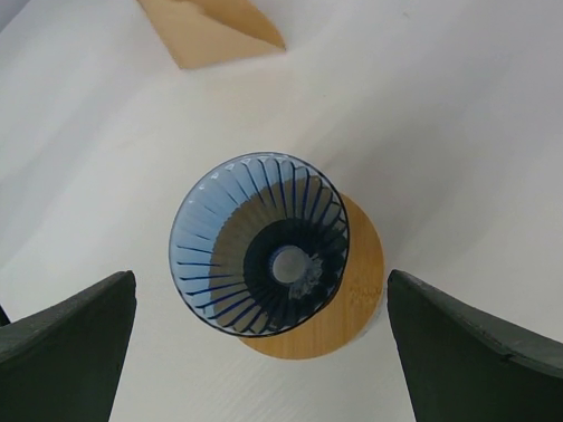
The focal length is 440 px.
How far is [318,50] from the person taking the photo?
0.460 meters

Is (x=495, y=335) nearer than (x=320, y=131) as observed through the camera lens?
Yes

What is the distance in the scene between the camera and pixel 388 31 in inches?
17.51

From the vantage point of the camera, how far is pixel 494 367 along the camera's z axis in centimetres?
8.0

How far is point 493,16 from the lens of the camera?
0.421 metres

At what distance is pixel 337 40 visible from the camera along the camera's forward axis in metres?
0.457

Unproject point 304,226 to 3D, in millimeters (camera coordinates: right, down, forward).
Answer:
(14, 10, 282)

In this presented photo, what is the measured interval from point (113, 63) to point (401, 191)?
379mm

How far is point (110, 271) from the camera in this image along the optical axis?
44.9 cm

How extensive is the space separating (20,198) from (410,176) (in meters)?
0.444

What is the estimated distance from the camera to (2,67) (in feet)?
1.924

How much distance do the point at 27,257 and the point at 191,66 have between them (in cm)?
28.7

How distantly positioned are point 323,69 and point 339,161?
10.3 centimetres

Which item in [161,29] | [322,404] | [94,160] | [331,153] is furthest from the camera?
[94,160]

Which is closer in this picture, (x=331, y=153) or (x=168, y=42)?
(x=331, y=153)

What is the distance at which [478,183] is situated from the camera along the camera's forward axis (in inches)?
14.92

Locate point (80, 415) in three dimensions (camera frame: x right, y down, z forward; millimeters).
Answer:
(-48, 50, 101)
